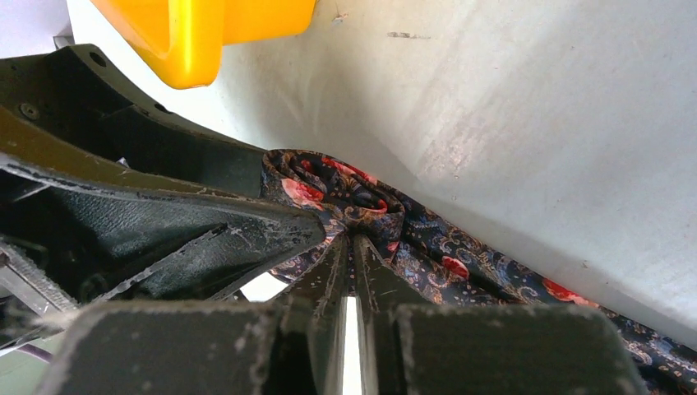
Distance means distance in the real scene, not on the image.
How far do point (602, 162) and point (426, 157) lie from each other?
0.181 ft

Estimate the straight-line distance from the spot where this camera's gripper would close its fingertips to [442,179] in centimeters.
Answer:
4.6

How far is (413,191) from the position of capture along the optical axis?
14.3 cm

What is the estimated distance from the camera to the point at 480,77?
0.109m

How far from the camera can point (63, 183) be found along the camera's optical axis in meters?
0.096

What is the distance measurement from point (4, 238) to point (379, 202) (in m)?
0.117

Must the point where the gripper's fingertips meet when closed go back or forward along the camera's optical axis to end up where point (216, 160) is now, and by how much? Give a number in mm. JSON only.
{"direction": "forward", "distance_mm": 19}

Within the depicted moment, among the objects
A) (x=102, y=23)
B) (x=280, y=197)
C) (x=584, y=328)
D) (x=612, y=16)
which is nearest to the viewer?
(x=584, y=328)

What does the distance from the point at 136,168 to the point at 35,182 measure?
0.229ft

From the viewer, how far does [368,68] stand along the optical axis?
13.7cm

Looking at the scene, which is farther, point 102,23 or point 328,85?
point 102,23

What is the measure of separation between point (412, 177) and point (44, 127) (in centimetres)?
14.0

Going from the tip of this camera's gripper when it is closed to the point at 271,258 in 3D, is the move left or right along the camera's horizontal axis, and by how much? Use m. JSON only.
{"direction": "left", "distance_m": 0.029}

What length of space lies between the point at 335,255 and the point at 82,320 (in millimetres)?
83

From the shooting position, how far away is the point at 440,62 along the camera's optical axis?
117mm

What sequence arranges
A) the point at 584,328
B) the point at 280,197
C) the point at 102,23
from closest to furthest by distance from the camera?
the point at 584,328 < the point at 280,197 < the point at 102,23

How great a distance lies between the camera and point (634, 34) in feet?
0.269

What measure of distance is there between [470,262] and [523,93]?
0.059 m

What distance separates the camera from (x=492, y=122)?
0.112 meters

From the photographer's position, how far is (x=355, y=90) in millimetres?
145

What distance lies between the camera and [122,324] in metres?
0.033

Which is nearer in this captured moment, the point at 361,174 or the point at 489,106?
the point at 489,106

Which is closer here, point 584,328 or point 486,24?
point 584,328

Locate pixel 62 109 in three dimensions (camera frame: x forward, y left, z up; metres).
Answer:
(0.142, 0.117, 0.036)

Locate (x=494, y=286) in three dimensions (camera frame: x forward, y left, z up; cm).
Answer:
(12.3, -5.0, -3.1)

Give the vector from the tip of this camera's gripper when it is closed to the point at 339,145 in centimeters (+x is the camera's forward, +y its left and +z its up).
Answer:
(1.3, 0.5, 4.2)

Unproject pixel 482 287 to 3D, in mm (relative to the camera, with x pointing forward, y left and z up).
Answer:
(128, -47, -32)
